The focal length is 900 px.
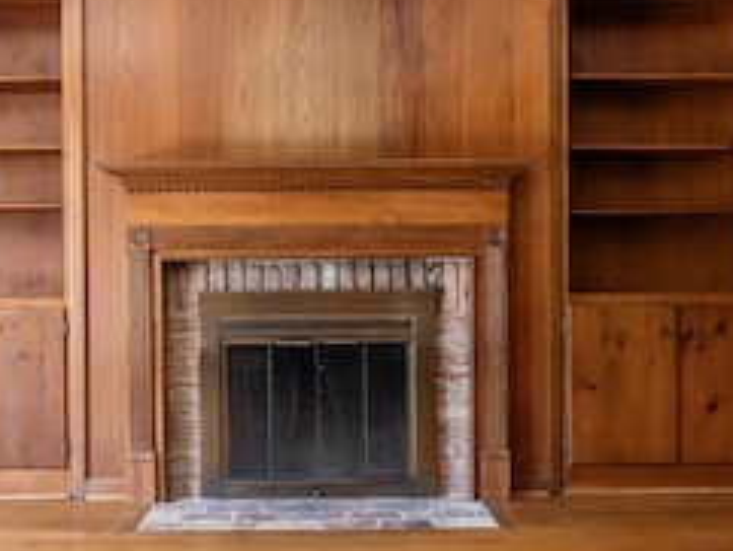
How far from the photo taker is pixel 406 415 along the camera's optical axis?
3614 mm

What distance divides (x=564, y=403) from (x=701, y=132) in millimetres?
1338

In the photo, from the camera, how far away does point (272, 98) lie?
12.0 ft

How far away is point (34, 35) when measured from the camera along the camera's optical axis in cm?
383

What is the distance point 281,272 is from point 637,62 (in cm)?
181

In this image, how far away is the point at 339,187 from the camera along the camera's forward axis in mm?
3508

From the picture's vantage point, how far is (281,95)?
3655 mm

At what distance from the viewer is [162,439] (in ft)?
11.7

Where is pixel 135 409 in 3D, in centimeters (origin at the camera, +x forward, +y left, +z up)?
(354, 93, -53)

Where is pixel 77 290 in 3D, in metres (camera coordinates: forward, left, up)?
(3.61, 1.18, -0.06)

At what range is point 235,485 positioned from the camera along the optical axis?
3.56 metres

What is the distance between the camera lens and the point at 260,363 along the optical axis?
141 inches

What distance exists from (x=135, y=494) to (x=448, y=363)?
1353 millimetres

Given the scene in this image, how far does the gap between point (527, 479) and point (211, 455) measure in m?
1.28

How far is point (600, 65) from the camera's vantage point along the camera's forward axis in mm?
3932

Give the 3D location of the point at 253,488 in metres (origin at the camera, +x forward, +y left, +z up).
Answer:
(3.56, 0.45, -0.84)

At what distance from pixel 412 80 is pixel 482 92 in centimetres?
29

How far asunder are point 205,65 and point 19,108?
0.88 m
